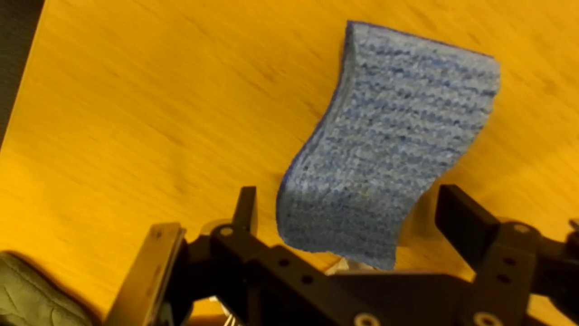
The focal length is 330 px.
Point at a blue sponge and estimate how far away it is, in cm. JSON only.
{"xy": [401, 125], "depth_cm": 13.7}
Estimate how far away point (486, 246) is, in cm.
12.7
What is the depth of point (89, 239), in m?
0.203
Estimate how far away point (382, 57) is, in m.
0.126
